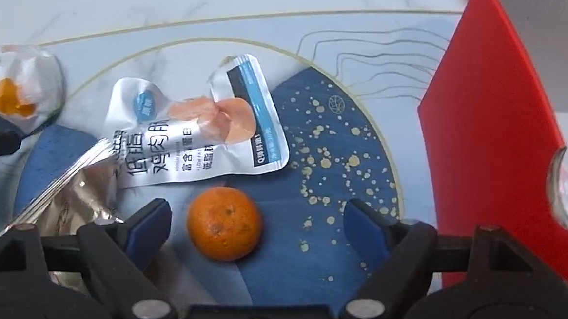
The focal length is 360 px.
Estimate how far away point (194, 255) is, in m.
0.183
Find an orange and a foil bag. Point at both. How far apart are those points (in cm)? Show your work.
Orange: pixel (225, 223), depth ≈ 16.3 cm
Foil bag: pixel (71, 196), depth ≈ 15.6 cm
Gap across the image ≈ 7.5 cm
Depth gap = 16.3 - 15.6 = 0.7 cm
Total distance = sqrt(gap across the image^2 + depth gap^2) = sqrt(7.5^2 + 0.7^2) = 7.5 cm
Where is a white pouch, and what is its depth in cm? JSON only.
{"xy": [200, 128], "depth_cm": 20.6}
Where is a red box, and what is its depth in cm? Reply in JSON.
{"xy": [493, 128], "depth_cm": 12.8}
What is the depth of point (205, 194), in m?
0.175
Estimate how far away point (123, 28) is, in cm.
28.0
